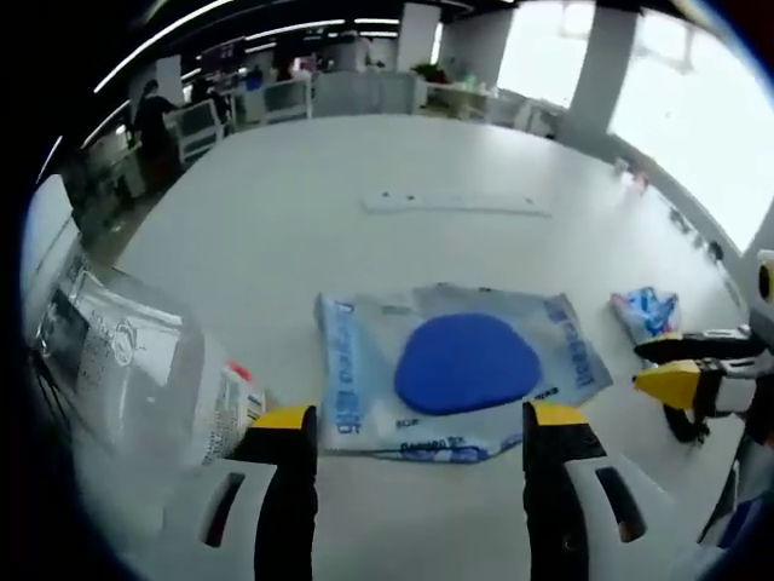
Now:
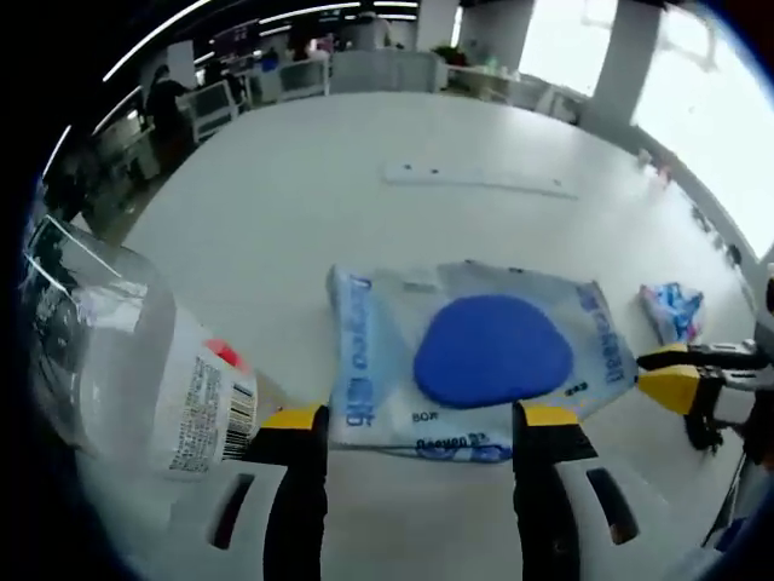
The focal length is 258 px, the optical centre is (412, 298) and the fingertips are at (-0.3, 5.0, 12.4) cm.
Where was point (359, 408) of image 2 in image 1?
[347, 417]
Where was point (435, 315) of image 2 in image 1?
[411, 334]
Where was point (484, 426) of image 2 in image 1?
[460, 430]
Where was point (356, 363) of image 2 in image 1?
[342, 378]
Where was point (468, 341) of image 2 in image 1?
[442, 356]
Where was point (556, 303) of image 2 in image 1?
[525, 317]
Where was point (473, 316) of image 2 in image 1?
[446, 334]
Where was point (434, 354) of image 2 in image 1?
[413, 368]
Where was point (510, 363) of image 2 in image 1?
[482, 374]
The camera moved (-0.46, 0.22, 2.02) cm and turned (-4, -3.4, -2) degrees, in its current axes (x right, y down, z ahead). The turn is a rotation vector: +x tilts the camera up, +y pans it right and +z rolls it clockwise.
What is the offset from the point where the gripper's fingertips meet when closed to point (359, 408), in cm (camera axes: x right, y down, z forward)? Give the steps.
Match in image 1: (347, 417)
Lens distortion: too large to triangulate
Depth ≈ 12.6 cm
Right of the camera ≈ -2.8 cm
Down from the camera ≈ 5.8 cm
From the fingertips = (right, down, depth) − fingertips = (-2.8, 5.8, 12.6) − (-0.3, 5.0, 12.4) = (-2.5, 0.8, 0.2) cm
Is that point where the fingertips would close? maybe
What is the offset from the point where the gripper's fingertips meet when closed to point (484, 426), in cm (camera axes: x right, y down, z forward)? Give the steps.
Match in image 1: (460, 430)
Lens distortion: too large to triangulate
Depth ≈ 13.0 cm
Right of the camera ≈ 4.1 cm
Down from the camera ≈ 7.3 cm
From the fingertips = (right, down, depth) − fingertips = (4.1, 7.3, 13.0) − (-0.3, 5.0, 12.4) = (4.4, 2.3, 0.6) cm
Is that point where the fingertips would close? no
